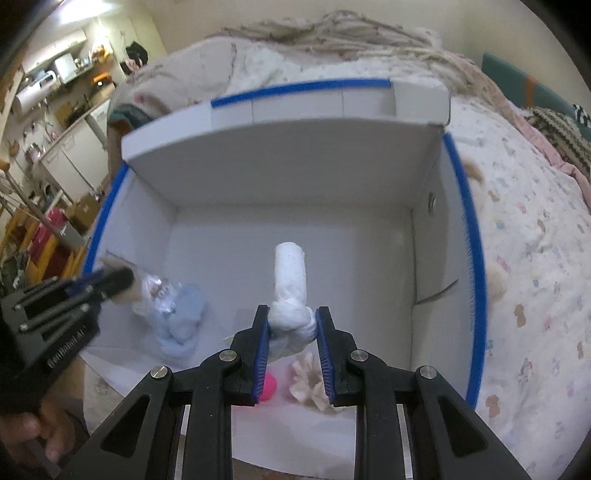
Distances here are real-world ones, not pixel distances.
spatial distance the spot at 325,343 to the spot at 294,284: 37 mm.
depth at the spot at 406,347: 188 mm.
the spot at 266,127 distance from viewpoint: 158 mm.
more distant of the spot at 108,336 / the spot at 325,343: The spot at 108,336.
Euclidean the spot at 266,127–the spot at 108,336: 278 mm.
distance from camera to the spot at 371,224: 238 mm.
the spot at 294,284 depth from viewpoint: 115 mm.
